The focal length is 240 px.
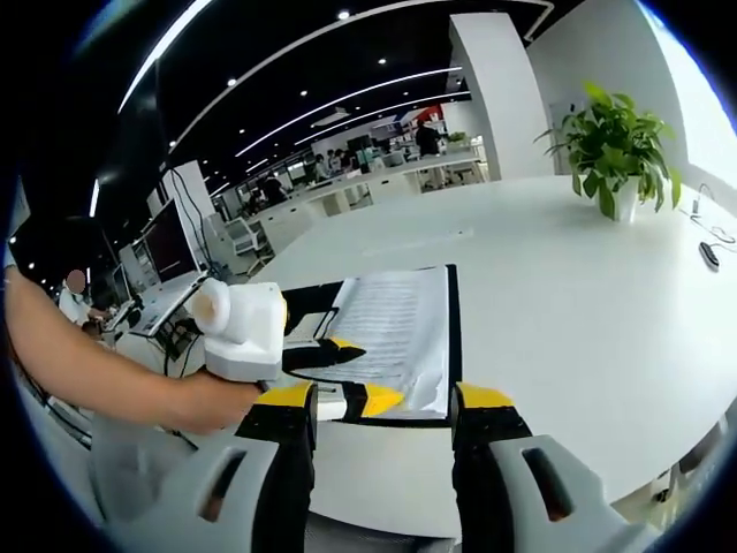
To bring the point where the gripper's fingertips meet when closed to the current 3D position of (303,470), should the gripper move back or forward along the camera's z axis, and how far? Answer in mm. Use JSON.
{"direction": "back", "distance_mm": 67}

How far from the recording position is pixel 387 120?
5.221m

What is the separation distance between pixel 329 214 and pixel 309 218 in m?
0.604

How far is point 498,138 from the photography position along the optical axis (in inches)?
81.43

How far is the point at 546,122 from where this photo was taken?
5.838 feet

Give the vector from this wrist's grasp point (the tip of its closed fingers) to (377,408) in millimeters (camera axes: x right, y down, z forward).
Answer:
(-5, 52, 72)

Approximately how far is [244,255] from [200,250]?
3.736ft

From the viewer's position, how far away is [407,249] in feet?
1.913

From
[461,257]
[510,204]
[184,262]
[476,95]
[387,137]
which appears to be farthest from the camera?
[387,137]

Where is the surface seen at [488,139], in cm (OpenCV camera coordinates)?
(127.0, -163.1, 224.3)

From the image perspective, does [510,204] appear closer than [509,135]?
Yes

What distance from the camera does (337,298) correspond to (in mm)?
460

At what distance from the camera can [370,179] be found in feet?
7.983

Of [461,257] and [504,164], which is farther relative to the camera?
[504,164]

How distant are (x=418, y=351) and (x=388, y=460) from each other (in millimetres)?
136

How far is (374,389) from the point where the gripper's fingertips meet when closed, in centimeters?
9.2

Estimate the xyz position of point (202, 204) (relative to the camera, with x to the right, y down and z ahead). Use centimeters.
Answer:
(-324.2, -142.5, 345.4)

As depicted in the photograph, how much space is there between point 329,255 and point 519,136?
2.594 metres

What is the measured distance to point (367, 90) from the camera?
3.796 meters

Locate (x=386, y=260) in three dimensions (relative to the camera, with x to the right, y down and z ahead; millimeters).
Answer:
(19, -49, 566)

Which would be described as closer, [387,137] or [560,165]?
[560,165]

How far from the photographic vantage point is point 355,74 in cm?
319.4

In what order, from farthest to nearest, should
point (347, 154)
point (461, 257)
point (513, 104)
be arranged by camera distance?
point (347, 154) > point (513, 104) > point (461, 257)

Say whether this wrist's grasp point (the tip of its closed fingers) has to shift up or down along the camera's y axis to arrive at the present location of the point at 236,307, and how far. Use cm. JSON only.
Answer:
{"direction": "up", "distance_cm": 4.5}

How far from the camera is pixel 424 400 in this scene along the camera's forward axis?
0.225 metres

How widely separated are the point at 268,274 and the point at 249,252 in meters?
2.722

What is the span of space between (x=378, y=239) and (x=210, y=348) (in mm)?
606
